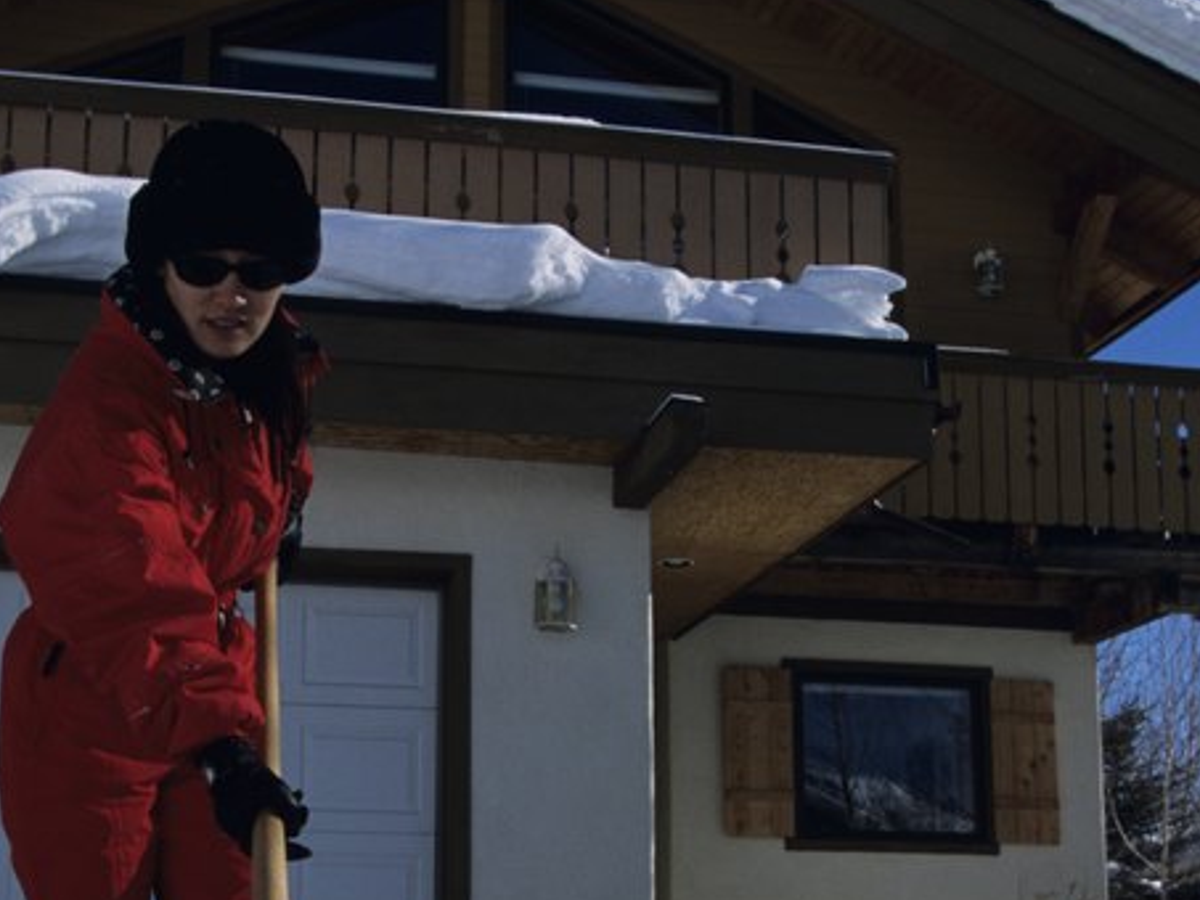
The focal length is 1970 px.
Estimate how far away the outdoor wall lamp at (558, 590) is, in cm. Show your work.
Endpoints: (556, 554), (556, 634)
Actual size: about 34.5 cm
Size in the image = 634 - 554 = 80 px
Depth = focal length * actual size / size in the image = 1970 * 34.5 / 80 = 849.6 cm
